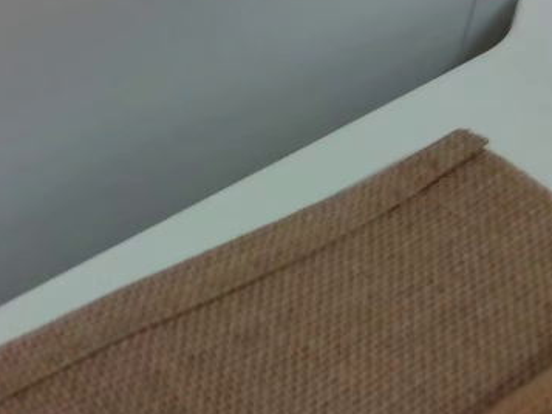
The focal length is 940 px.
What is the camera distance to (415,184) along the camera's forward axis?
0.324m

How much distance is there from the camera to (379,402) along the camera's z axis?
0.864 feet

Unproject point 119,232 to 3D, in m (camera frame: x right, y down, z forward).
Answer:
(-0.062, 0.010, 0.369)

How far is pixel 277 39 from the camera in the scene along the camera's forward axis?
36.1 centimetres

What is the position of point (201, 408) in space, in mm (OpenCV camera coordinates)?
(-20, 56, 257)

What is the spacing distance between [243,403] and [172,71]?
0.429ft

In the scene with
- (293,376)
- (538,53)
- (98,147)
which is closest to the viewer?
(293,376)

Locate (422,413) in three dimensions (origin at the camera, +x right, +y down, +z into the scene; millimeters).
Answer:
(40, 57, 262)

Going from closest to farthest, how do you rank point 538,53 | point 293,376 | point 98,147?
point 293,376
point 98,147
point 538,53

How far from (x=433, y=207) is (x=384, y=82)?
119mm

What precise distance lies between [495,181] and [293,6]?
0.321 feet

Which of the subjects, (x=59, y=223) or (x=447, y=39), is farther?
(x=447, y=39)

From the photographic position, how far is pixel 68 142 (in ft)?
1.058

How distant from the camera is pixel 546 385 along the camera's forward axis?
0.261 m

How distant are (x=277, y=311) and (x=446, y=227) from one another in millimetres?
67

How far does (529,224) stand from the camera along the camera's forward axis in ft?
1.040

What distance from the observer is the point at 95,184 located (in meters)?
0.344

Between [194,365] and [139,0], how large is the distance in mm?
120

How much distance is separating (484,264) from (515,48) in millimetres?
130

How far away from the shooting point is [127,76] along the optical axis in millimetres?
321

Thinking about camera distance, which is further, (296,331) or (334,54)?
(334,54)

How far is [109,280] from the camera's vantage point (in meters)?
0.296

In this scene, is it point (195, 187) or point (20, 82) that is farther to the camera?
point (195, 187)
